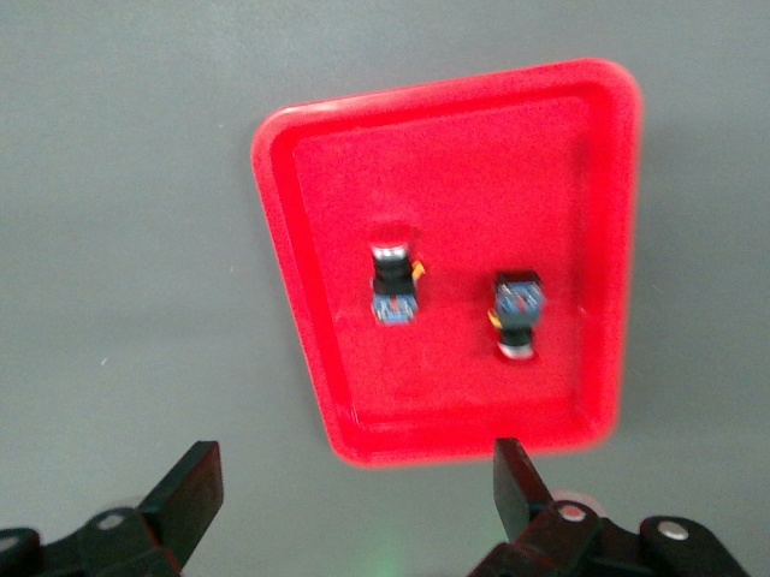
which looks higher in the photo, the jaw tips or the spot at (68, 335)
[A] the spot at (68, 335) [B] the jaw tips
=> [A] the spot at (68, 335)
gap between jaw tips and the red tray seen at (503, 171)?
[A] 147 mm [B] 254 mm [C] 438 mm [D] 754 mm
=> [B] 254 mm
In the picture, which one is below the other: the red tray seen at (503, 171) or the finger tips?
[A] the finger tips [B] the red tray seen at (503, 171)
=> [A] the finger tips
